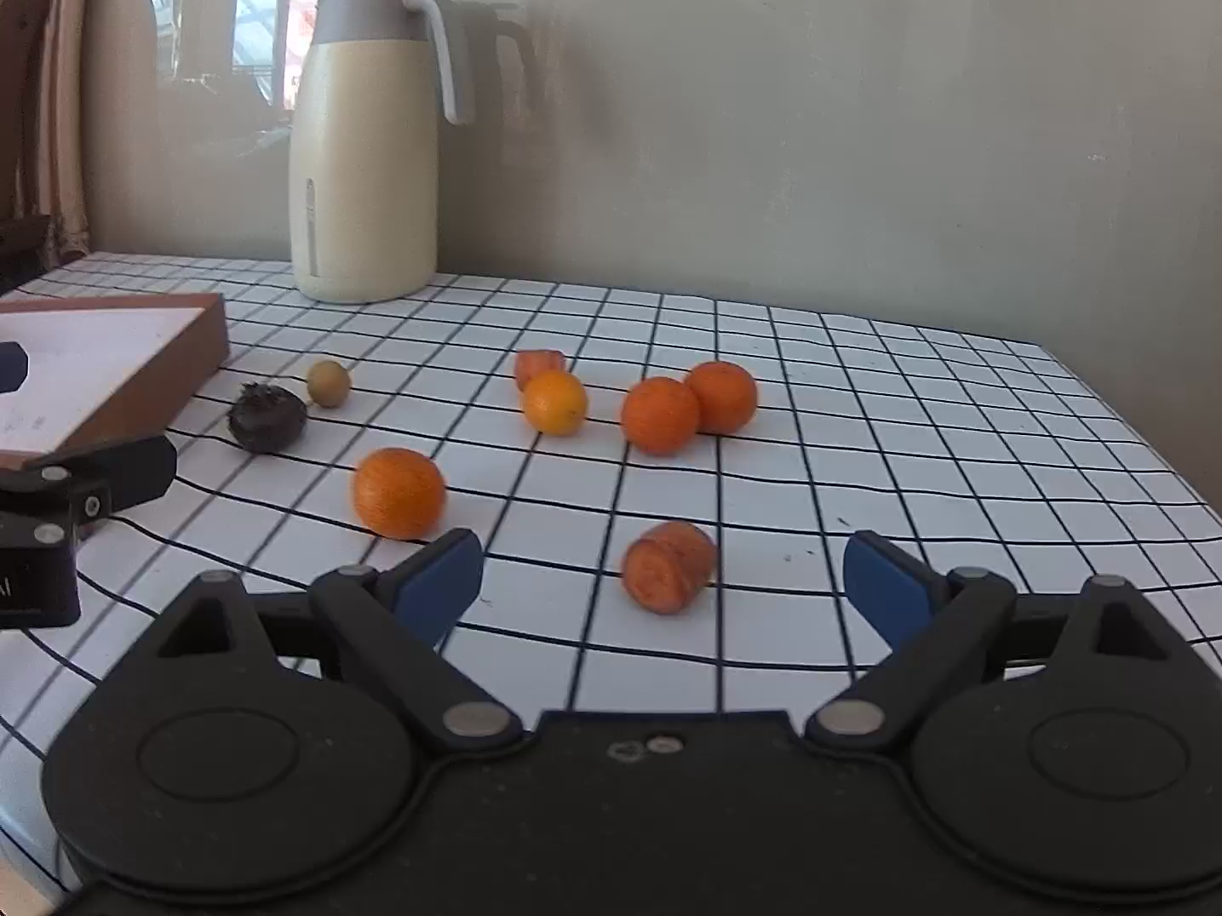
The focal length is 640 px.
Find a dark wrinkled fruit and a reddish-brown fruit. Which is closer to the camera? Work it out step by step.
Dark wrinkled fruit: at (266, 418), depth: about 27.7 cm
Reddish-brown fruit: at (669, 563), depth: about 22.0 cm
Compare the depths: 22.0 < 27.7
Closer to the camera: reddish-brown fruit
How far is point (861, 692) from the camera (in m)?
0.062
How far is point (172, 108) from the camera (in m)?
0.545
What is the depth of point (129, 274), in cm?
50.8
